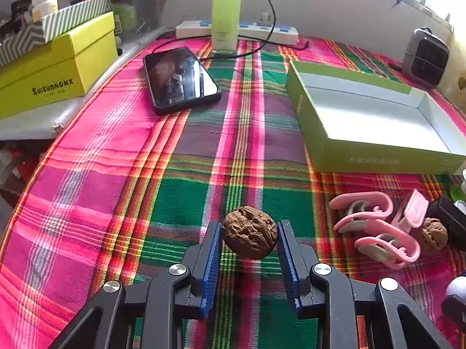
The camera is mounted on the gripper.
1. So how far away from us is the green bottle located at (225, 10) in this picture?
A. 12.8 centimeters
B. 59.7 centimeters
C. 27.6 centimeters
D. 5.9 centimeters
C
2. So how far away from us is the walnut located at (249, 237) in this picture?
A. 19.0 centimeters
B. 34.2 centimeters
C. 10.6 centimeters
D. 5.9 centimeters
C
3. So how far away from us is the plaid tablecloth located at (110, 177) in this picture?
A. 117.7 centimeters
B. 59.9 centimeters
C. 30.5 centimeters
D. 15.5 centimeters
D
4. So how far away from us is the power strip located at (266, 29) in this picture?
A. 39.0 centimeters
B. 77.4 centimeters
A
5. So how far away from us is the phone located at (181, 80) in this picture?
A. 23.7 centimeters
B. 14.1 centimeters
A
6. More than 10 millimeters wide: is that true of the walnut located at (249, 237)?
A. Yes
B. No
A
